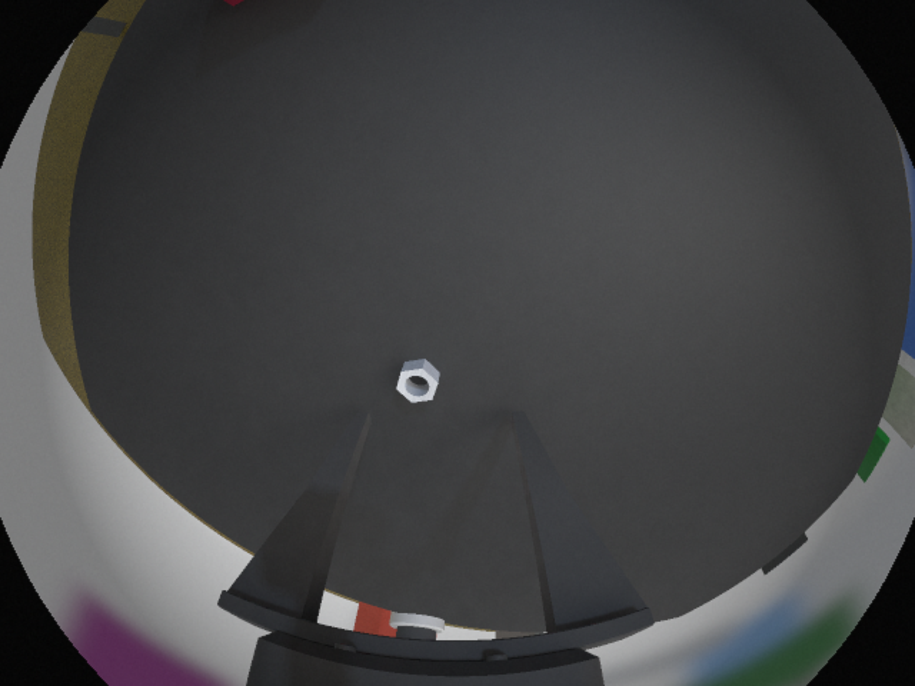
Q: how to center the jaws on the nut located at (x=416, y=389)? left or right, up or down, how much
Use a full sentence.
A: To point right at the nut located at (x=416, y=389), I need to shift 1.0 cm to the left and 1.4 cm up.
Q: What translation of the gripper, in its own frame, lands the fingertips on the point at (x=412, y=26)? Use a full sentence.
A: The gripper-frame move from the fingertips to the point at (x=412, y=26) is 0.9 cm to the left, 16.7 cm up and 0.7 cm forward.
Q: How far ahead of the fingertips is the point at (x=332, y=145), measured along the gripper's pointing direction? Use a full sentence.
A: The along-axis distance from the fingertips to the point at (x=332, y=145) works out to 0.8 cm.
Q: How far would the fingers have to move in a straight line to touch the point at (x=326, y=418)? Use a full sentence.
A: From the end effector fingertips to the point at (x=326, y=418) it is 6.3 cm.
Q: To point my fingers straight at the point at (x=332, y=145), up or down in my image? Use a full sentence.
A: In the camera picture, the vertical way to aim at the point at (x=332, y=145) is up.
